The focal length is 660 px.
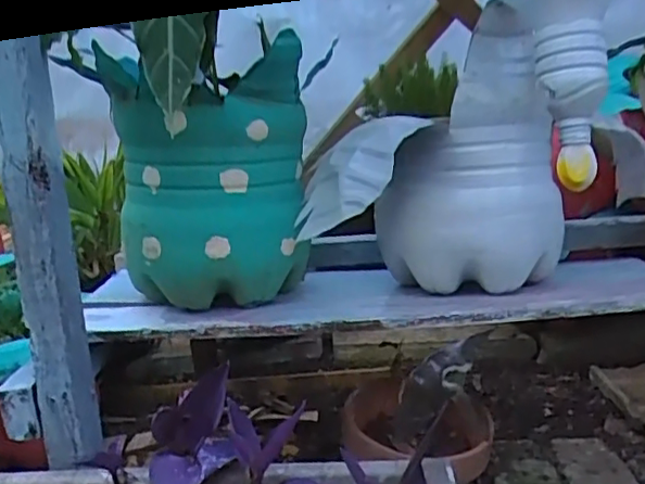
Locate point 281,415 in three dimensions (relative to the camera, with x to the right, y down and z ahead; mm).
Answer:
(-71, 301, 1144)

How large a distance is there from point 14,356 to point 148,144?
375mm

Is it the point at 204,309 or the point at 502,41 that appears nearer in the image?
the point at 502,41

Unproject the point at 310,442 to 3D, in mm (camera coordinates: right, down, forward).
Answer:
(-21, 332, 1092)

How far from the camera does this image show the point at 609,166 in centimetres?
92.7

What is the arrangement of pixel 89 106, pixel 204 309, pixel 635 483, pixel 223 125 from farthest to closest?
pixel 89 106 > pixel 635 483 > pixel 204 309 > pixel 223 125

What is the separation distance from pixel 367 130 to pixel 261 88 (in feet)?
0.428

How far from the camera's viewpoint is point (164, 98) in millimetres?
632

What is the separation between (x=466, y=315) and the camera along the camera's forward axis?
0.766 meters

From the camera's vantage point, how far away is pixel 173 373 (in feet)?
4.356

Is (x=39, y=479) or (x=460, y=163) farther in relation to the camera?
(x=460, y=163)

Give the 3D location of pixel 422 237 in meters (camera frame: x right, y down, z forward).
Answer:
(0.122, -0.006, 0.801)

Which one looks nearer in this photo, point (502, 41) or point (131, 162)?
point (502, 41)

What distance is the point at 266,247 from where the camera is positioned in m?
0.790

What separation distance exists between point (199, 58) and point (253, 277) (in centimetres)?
27.5

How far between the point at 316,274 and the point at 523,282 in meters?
0.315

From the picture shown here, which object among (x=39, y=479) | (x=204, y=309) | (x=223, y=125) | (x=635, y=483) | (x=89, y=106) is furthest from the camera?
(x=89, y=106)

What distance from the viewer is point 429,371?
533mm

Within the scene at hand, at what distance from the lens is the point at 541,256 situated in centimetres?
82.6

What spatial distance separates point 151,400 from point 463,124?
2.547 ft

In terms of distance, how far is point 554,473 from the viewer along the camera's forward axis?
958 mm

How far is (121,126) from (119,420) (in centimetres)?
62.1

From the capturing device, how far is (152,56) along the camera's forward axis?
0.622 m
